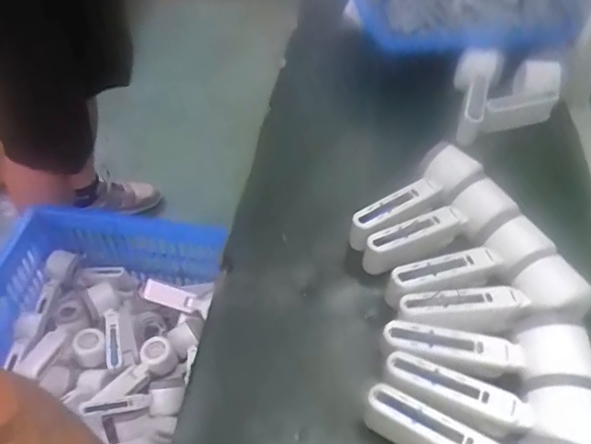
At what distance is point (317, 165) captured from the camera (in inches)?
26.71

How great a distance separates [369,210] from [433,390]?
0.181 m

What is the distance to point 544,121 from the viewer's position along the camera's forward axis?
63.8cm

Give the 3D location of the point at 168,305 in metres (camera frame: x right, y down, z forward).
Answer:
(-0.224, 0.147, 0.913)

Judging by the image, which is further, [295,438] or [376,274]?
[376,274]

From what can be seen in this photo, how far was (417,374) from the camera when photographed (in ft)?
1.297

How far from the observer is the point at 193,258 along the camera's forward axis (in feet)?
3.035

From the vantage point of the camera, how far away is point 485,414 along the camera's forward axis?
378 mm

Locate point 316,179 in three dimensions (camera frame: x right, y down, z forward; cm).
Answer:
(2.8, -5.6, 68.1)

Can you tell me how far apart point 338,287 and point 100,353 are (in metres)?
0.536

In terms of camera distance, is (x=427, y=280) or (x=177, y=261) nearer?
(x=427, y=280)

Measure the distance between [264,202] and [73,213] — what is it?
0.403 meters

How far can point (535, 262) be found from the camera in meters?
0.452

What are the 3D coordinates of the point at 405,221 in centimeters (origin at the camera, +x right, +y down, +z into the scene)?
(10.6, 0.0, 50.1)

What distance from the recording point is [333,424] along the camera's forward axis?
0.414m

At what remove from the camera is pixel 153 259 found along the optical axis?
36.86 inches

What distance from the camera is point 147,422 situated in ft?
2.655

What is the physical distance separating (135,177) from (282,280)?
3.259 ft

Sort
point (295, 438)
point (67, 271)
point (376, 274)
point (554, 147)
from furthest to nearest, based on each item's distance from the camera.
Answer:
point (67, 271)
point (554, 147)
point (376, 274)
point (295, 438)

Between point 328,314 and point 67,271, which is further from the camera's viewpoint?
point 67,271

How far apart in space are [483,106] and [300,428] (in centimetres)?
42.4

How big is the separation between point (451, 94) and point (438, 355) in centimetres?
42.4

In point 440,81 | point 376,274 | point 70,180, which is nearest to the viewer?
point 376,274
